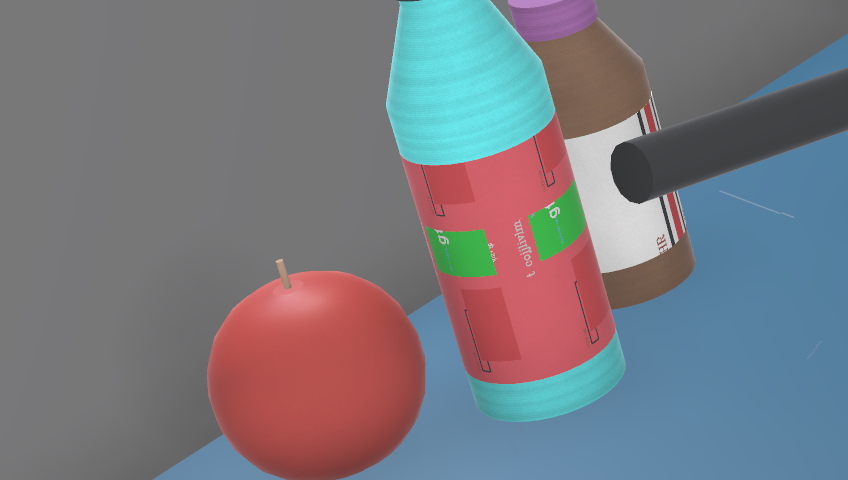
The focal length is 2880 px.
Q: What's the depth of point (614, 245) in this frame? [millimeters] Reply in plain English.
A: Measured from the camera, point (614, 245) is 1033 millimeters away.
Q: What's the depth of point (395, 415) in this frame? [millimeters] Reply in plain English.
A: Measured from the camera, point (395, 415) is 957 millimeters away.
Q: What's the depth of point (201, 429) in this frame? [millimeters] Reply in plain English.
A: Measured from the camera, point (201, 429) is 1032 millimeters away.
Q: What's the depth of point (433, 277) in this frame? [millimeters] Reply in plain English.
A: Measured from the camera, point (433, 277) is 1094 millimeters away.
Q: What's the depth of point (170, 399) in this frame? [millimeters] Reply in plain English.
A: Measured from the camera, point (170, 399) is 1022 millimeters away.
